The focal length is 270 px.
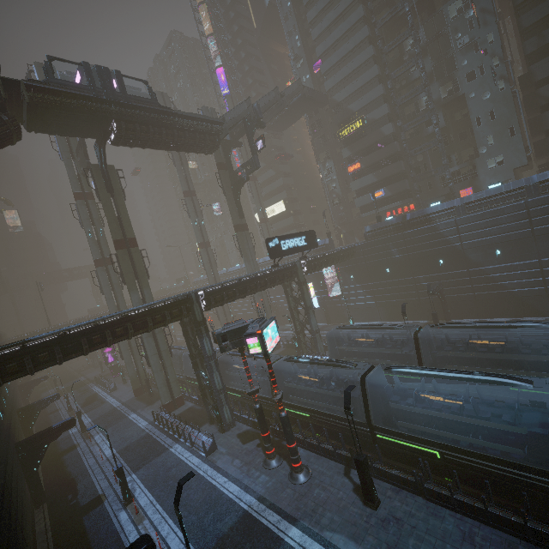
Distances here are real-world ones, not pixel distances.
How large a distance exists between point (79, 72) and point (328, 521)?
38012 millimetres

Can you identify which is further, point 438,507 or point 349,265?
point 349,265

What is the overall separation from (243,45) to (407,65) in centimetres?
4022

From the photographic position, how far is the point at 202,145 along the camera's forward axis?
3200 cm

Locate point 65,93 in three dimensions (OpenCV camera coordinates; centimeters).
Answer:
(-1659, -1441, 2180)

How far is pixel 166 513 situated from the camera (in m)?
16.2

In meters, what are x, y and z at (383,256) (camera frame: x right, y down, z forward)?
(15.12, -2.43, 37.94)

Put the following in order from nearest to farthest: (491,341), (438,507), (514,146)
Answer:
(438,507) → (491,341) → (514,146)

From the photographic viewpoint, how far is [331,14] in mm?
44875

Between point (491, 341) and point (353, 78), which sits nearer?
point (491, 341)

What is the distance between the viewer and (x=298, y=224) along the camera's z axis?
64.2 m

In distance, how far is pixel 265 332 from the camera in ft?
49.5

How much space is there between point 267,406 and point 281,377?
2909 millimetres

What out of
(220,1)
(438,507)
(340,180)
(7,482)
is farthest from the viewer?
(220,1)

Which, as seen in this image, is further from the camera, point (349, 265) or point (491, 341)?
point (349, 265)

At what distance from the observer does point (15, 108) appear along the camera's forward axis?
22.2m

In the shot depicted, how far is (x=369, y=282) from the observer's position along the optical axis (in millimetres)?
40781

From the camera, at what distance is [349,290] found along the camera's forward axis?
42938 millimetres

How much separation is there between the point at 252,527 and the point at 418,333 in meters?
16.2

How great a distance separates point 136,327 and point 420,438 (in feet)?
60.4

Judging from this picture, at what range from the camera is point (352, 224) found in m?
53.8

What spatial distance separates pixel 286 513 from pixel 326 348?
2185 centimetres

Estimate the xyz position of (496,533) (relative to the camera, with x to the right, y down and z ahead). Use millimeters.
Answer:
(8766, 10224, 10852)
